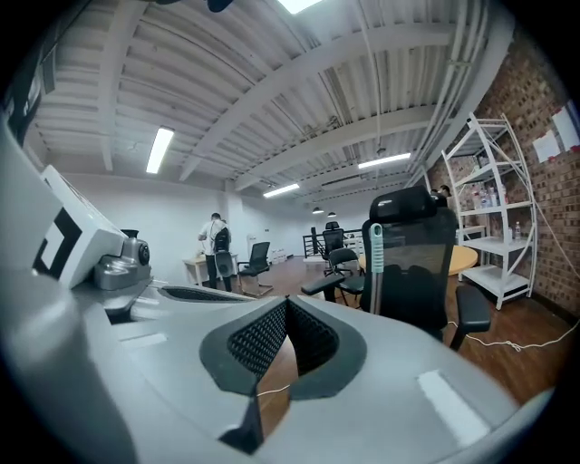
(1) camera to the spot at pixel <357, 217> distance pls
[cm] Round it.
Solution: That's 515 centimeters.
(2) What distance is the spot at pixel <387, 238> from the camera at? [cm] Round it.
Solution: Looks like 66 centimeters.
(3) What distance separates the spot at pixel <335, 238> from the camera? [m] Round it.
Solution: Somewhere near 3.24 meters.
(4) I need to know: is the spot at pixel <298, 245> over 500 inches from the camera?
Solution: no
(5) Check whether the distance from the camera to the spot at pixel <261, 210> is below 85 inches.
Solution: no
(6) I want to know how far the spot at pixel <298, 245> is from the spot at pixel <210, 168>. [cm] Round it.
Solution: ~473 centimeters
